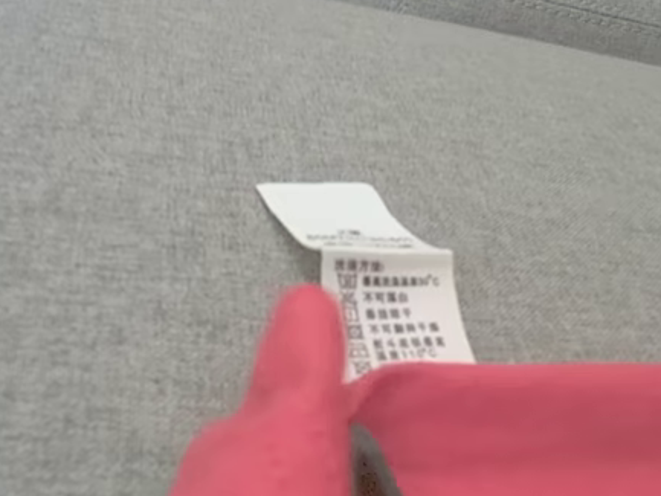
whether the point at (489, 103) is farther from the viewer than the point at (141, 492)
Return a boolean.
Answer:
True
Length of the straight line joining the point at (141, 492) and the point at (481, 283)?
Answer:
7.7 cm.
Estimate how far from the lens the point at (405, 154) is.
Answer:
17.4 cm.
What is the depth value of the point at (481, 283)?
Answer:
14.4 cm.
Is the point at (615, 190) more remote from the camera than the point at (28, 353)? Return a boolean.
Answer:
True
